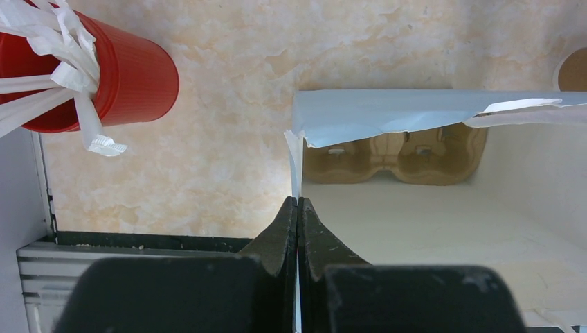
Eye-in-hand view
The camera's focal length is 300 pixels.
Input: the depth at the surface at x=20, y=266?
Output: Roughly 44.6 cm
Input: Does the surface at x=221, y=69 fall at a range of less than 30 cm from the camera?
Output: No
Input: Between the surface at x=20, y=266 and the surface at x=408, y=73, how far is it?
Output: Roughly 62.6 cm
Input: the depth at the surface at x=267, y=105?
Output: Roughly 39.4 cm
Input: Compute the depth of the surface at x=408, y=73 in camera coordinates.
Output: Roughly 38.3 cm
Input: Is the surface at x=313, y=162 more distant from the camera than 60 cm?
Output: No
